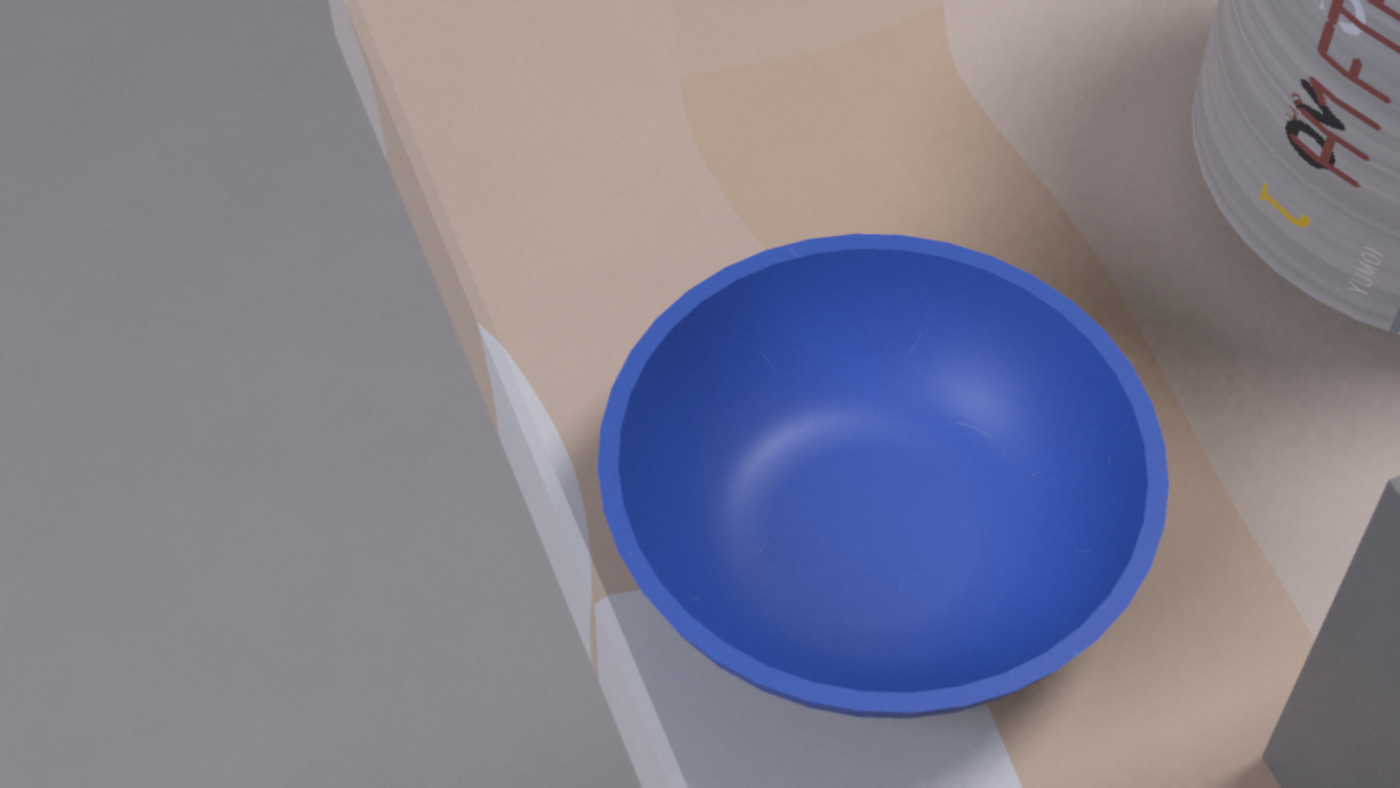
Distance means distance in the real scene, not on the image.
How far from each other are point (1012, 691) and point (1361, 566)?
0.168 feet

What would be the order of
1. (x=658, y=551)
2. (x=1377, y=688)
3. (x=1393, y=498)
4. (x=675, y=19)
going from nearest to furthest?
(x=1393, y=498) → (x=1377, y=688) → (x=658, y=551) → (x=675, y=19)

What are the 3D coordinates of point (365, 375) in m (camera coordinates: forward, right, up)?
(1.282, -0.183, 0.010)

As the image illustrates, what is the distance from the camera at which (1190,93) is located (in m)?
0.415

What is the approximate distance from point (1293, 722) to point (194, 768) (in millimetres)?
895

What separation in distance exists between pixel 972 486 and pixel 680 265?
65 mm

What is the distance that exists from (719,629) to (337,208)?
104.2cm

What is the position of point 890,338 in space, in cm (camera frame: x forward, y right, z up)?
(36.9, 3.0, 0.9)

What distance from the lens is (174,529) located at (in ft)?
4.019

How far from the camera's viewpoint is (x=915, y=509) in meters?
0.360

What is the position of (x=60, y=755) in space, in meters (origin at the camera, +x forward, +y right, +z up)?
(1.151, -0.315, -0.178)

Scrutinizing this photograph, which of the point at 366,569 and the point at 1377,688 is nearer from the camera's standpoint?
the point at 1377,688

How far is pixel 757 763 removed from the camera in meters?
0.340

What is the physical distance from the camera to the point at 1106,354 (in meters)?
0.350

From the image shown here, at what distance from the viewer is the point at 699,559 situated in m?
0.351

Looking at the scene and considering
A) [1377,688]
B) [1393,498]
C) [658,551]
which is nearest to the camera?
[1393,498]

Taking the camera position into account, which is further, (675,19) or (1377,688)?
(675,19)

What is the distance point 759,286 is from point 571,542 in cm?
4.9

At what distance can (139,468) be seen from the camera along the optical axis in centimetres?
124.7

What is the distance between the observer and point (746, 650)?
33.7 centimetres

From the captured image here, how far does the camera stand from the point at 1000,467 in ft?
1.192

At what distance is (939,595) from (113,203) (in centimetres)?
107.6

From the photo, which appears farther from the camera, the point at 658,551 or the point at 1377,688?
the point at 658,551
